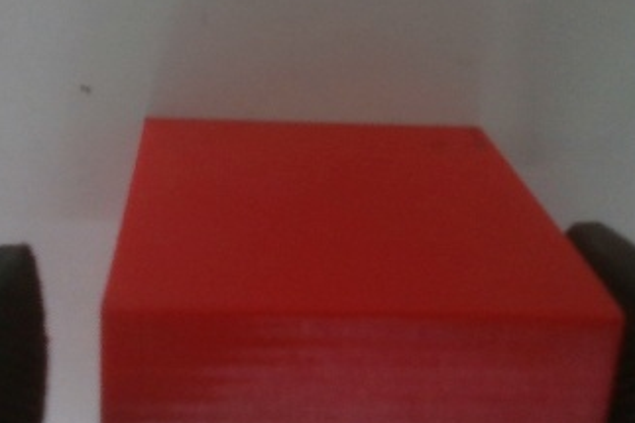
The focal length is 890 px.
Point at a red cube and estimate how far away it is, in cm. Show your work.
Position in the image: (354, 292)
Endpoints: (111, 275), (594, 275)
Apparent span = 594 - 111 = 483 px
True span ~ 5.5 cm
Distance from the camera = focal length * true span / apparent span = 890 * 5.5 / 483 = 10.1 cm
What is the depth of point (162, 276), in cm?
9.8
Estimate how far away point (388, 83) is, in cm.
14.5
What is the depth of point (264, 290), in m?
0.097
